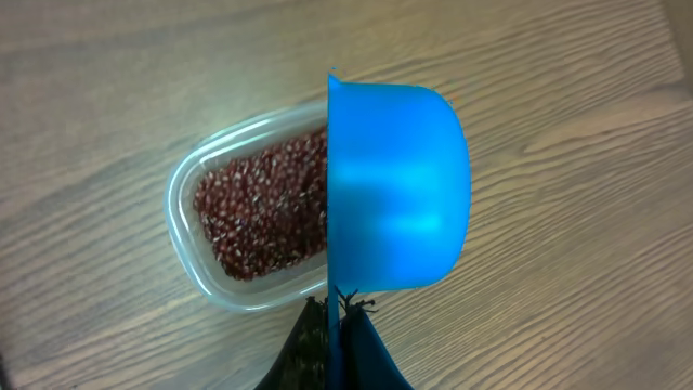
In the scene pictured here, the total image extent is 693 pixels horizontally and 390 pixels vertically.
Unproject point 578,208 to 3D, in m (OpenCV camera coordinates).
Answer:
(0.255, 0.017, 0.378)

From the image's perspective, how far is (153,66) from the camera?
0.284 metres

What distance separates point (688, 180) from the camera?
417 mm

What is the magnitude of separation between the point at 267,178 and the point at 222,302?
0.316 ft

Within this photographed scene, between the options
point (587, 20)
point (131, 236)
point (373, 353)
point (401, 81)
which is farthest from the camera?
point (587, 20)

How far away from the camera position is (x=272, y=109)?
0.306 metres

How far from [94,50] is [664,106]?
59.4 cm

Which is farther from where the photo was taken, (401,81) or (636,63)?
(636,63)

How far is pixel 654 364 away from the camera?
1.290 feet

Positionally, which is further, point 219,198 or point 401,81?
point 401,81

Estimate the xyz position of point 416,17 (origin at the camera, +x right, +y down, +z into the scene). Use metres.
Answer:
(0.072, -0.171, 0.342)

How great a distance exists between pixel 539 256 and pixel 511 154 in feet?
0.361

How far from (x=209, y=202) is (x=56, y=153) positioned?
0.129 m

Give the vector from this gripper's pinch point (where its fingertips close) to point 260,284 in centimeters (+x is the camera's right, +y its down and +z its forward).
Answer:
(-5.8, 2.9, 15.2)

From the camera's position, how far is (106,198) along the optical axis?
272 millimetres

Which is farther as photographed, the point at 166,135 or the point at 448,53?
the point at 448,53

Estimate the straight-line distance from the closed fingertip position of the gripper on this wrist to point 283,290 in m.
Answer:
0.151

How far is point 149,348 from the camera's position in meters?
0.274

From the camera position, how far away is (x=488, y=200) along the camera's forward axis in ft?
1.154

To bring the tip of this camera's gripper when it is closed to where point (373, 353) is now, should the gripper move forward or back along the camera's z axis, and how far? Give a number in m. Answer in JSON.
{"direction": "back", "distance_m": 0.030}

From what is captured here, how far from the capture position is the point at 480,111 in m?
0.354

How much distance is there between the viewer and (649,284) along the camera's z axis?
396mm

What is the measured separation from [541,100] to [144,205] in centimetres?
39.8

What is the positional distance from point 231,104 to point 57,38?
136 mm

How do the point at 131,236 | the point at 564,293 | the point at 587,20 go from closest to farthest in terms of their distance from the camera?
the point at 131,236 → the point at 564,293 → the point at 587,20

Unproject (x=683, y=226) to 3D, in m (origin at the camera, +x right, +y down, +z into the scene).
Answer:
(0.403, 0.040, 0.413)

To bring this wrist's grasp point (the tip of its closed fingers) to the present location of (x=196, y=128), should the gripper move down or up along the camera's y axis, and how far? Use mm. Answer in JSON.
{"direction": "up", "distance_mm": 88}
